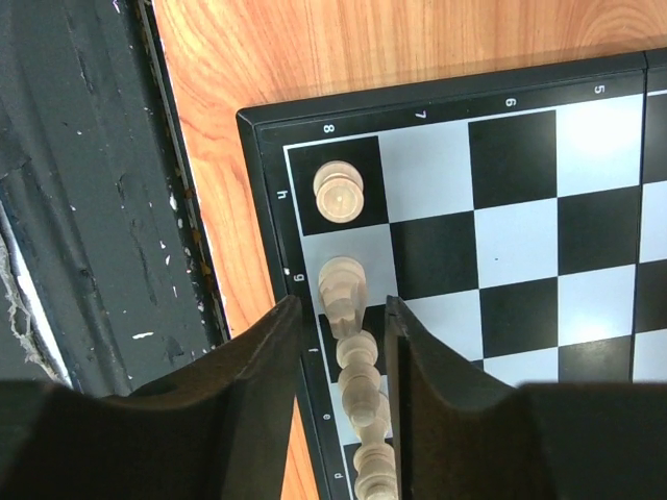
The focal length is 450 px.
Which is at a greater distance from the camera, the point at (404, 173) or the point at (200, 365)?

the point at (404, 173)

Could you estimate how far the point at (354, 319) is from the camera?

15.8cm

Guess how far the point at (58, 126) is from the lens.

16.7cm

